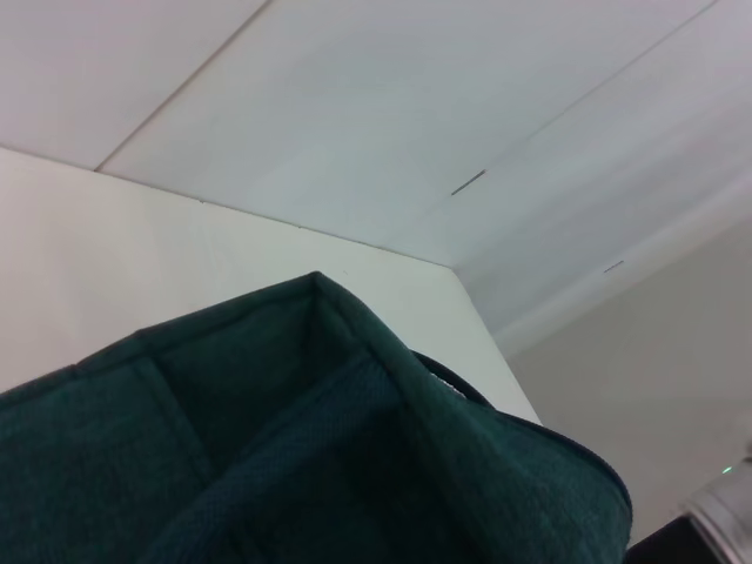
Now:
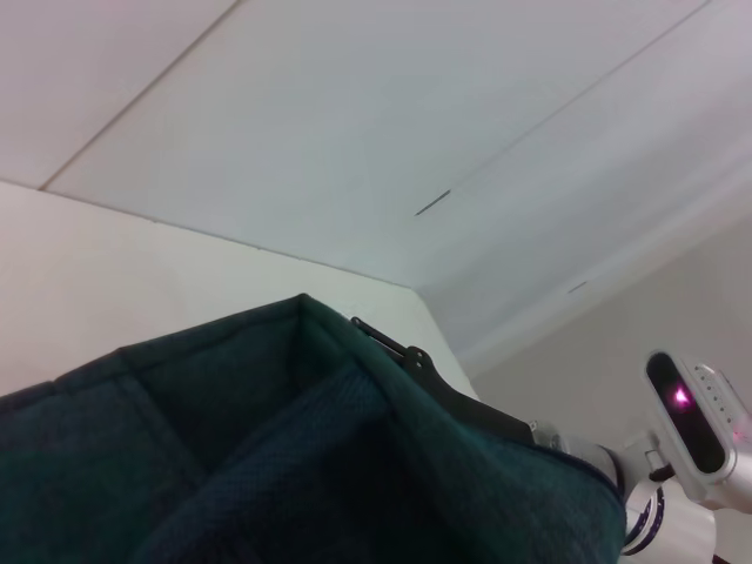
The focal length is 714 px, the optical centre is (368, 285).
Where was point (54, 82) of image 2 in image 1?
[109, 68]
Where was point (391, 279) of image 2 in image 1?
[428, 258]
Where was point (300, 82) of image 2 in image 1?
[340, 65]
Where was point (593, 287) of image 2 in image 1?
[632, 267]
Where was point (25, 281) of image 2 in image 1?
[83, 257]
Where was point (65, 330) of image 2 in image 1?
[120, 304]
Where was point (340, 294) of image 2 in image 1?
[377, 272]
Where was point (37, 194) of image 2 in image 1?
[91, 175]
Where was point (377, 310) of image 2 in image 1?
[414, 289]
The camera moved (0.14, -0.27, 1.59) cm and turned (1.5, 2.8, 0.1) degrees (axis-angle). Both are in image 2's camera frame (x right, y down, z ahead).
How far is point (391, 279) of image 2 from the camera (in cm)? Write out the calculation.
In image 1: (428, 258)
Lens distortion: small
Without the rotation = (428, 258) rotated by (-1.5, -2.8, -0.1) degrees = (393, 277)
Disparity in x = 393 − 391 = 2 px, too small to triangulate
Depth ≈ 87.9 cm
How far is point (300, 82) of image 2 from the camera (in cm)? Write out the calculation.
In image 1: (340, 65)
Lens distortion: small
Without the rotation = (340, 65) rotated by (-1.5, -2.8, -0.1) degrees = (305, 85)
Disparity in x = 305 − 300 = 5 px, too small to triangulate
Depth ≈ 46.8 cm
